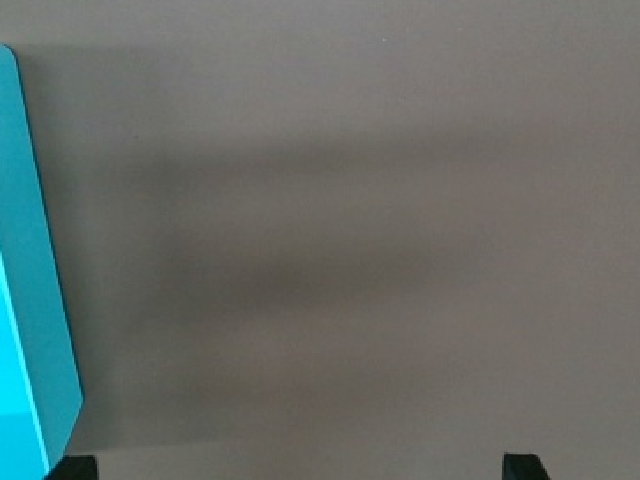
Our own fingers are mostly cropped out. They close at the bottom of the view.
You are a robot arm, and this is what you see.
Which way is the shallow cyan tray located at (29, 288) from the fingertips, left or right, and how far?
left by 8.1 inches
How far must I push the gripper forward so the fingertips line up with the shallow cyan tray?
11.8 inches
